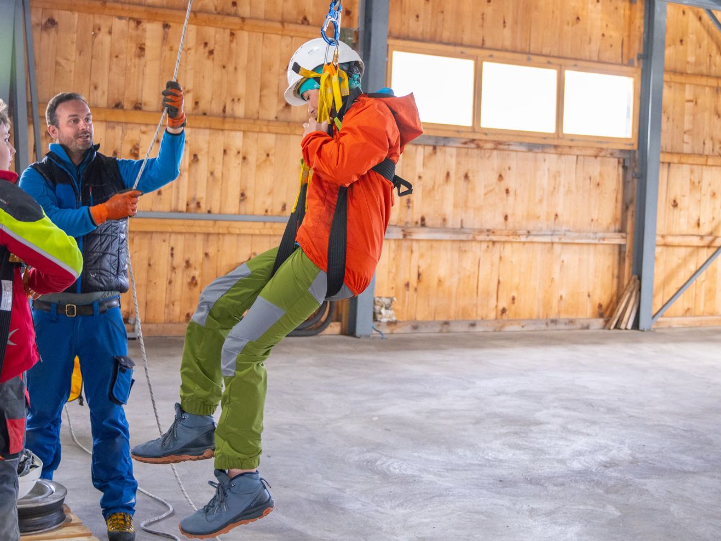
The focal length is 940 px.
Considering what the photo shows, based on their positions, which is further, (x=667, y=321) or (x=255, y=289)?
(x=667, y=321)

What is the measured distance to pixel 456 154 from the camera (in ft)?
40.8

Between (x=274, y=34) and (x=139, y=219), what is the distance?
8.96ft

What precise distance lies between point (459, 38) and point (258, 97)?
9.46ft

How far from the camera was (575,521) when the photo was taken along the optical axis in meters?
5.23

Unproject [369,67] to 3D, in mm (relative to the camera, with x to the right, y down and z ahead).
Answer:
(107, -2486, 11566)

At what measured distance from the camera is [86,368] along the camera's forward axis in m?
4.48

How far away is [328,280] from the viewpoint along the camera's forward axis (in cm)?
363

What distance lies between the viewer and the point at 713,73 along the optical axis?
558 inches

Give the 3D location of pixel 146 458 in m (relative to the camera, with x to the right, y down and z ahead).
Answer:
(-0.90, 0.79, 3.93)

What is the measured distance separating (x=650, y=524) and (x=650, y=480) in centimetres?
89

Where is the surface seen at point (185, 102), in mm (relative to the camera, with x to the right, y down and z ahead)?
(-2002, -1929, 10810)

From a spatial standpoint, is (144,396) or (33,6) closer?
(144,396)

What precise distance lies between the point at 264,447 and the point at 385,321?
5.66 m

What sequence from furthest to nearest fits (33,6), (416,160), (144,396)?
(416,160)
(33,6)
(144,396)

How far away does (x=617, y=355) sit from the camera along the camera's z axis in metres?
11.3

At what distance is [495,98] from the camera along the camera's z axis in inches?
497

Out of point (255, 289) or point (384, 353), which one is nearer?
point (255, 289)

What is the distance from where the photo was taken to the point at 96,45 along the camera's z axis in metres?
10.5

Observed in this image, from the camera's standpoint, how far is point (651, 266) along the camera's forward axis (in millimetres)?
13507

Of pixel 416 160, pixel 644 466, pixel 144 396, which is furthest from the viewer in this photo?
pixel 416 160

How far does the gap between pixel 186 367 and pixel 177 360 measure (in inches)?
220

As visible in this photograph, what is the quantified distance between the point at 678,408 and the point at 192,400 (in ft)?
18.6
